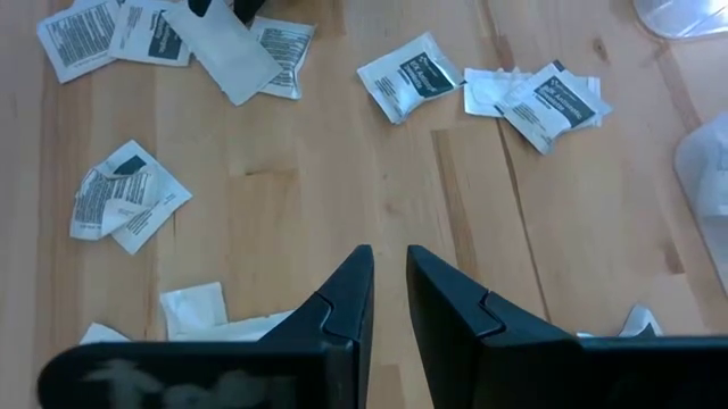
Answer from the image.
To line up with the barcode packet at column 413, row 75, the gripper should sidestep right.
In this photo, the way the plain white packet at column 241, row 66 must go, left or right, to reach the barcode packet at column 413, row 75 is right.
